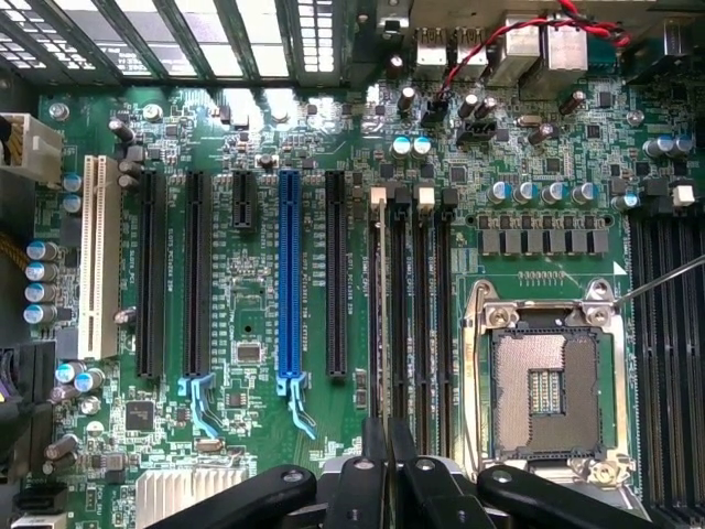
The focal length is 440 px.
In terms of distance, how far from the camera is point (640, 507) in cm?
18.3

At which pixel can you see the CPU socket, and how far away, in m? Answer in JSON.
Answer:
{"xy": [545, 380], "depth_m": 0.198}

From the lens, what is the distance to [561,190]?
19.8 centimetres

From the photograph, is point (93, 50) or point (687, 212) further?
point (687, 212)

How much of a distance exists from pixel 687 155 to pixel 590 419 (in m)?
0.136

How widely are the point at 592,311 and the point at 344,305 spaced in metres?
0.114

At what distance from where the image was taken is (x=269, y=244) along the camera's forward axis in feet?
0.651

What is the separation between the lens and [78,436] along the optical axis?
0.189 meters

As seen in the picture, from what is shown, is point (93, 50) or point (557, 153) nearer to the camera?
point (93, 50)

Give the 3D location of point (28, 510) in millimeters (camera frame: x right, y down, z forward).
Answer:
(-136, 102, 181)

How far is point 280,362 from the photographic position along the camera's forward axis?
0.187m

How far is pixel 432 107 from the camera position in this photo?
0.633 feet

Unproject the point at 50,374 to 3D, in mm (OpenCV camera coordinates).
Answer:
(-130, 45, 185)

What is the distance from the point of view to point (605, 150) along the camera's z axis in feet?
0.681

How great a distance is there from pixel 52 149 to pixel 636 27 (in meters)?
0.262

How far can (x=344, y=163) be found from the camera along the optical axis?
0.202m

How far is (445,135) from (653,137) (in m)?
0.103
